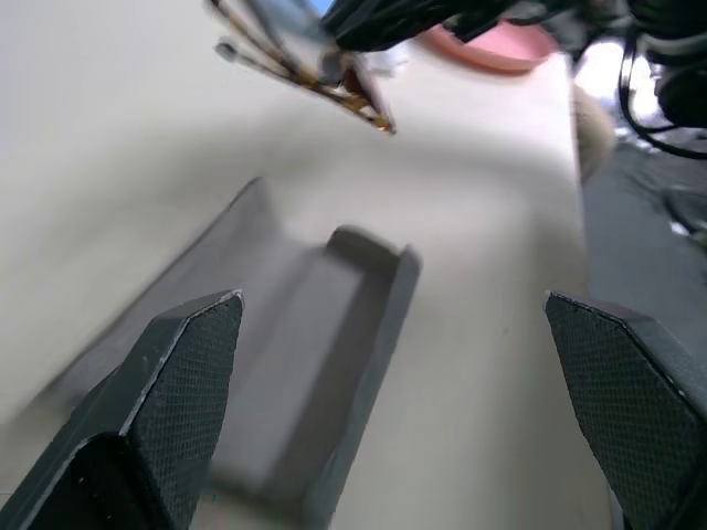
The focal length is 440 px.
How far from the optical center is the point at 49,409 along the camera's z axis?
0.176 metres

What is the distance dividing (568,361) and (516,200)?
0.293 meters

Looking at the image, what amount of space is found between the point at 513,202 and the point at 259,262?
0.220 metres

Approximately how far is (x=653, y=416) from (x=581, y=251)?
30.5 centimetres

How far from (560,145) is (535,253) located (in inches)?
7.48

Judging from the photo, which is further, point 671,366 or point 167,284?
point 167,284

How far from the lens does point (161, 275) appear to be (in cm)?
23.1

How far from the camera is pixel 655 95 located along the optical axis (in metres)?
0.356

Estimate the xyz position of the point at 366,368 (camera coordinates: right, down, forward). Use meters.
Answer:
(0.006, 0.052, 0.224)

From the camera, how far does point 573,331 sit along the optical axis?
9.1 cm

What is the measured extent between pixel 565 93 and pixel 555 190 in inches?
9.30

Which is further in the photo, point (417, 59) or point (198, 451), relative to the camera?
point (417, 59)

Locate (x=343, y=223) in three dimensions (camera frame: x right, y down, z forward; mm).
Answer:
(-8, -29, 291)

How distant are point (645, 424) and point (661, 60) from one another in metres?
0.366

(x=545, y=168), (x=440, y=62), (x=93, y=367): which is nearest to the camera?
(x=93, y=367)

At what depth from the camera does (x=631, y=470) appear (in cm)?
7.1

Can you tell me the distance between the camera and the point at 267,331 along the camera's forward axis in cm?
22.6

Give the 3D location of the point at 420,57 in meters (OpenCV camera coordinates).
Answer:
(0.078, -0.247, 0.510)

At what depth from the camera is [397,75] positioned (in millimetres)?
462

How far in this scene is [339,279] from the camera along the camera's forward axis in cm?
26.0

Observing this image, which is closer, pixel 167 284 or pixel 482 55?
pixel 167 284

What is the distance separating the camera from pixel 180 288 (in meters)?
0.229

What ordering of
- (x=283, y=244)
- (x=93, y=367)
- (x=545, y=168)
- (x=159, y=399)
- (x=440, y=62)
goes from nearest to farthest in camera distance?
(x=159, y=399)
(x=93, y=367)
(x=283, y=244)
(x=545, y=168)
(x=440, y=62)
